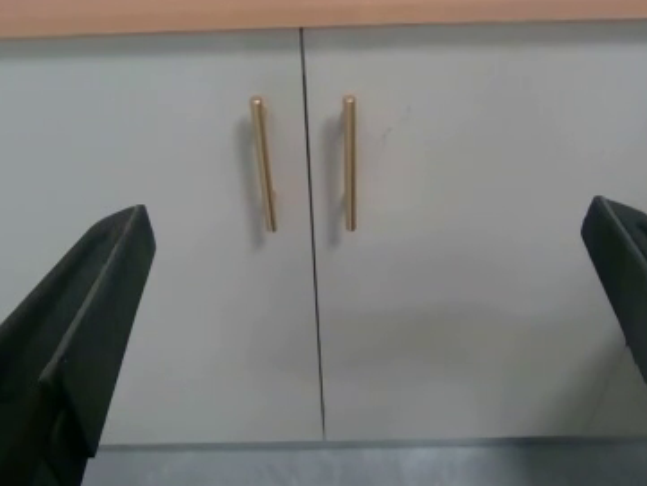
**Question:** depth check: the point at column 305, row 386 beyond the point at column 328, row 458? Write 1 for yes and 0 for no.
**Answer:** 0

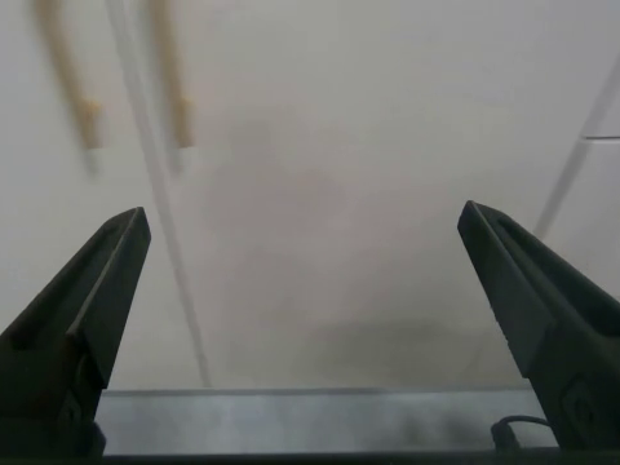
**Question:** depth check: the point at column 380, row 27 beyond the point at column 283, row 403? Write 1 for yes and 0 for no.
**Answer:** 0

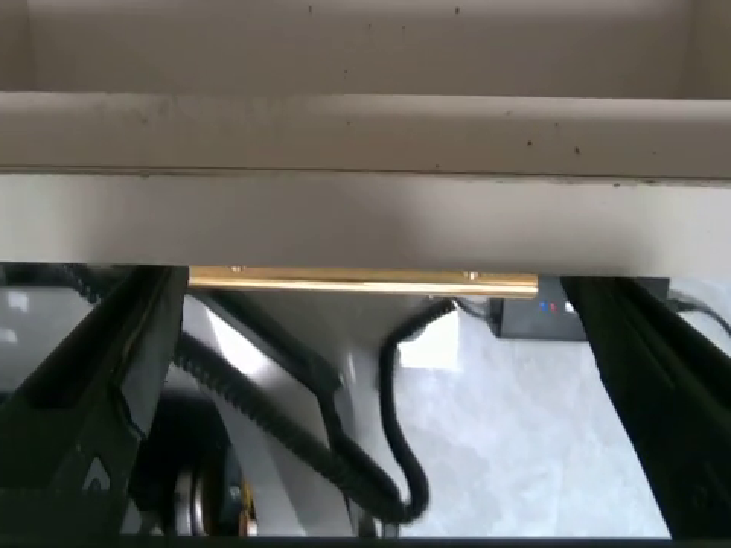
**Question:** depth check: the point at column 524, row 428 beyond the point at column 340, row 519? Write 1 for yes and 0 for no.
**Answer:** 1

